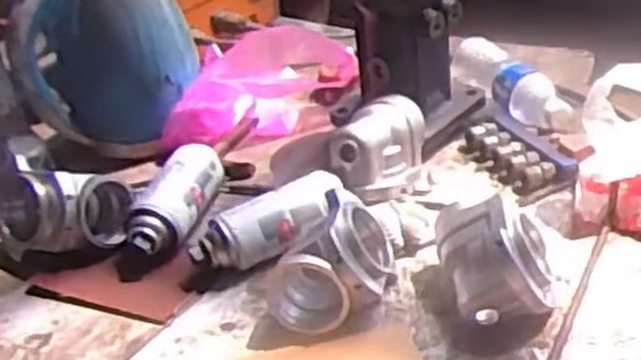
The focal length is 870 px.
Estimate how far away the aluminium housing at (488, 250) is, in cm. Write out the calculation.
Edges: (498, 194), (498, 319)
Physical span: about 11.4 cm
Apparent span = 319 - 194 = 125 px
Distance from the camera = focal length * physical span / apparent span = 870 * 11.4 / 125 = 79.3 cm
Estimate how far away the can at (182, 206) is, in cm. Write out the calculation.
Edges: (215, 149), (137, 249)
Physical span: about 13.4 cm
Apparent span = sqrt((215 - 137)^2 + (249 - 149)^2) = 127 px
Distance from the camera = focal length * physical span / apparent span = 870 * 13.4 / 127 = 91.8 cm
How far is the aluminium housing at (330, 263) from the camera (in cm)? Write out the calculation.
Edges: (371, 210), (286, 331)
Physical span: about 13.6 cm
Apparent span = sqrt((371 - 286)^2 + (331 - 210)^2) = 148 px
Distance from the camera = focal length * physical span / apparent span = 870 * 13.6 / 148 = 79.9 cm
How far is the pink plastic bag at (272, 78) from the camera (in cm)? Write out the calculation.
Edges: (169, 150), (327, 33)
Physical span: about 24.7 cm
Apparent span = sqrt((327 - 169)^2 + (150 - 33)^2) = 197 px
Distance from the camera = focal length * physical span / apparent span = 870 * 24.7 / 197 = 109.1 cm
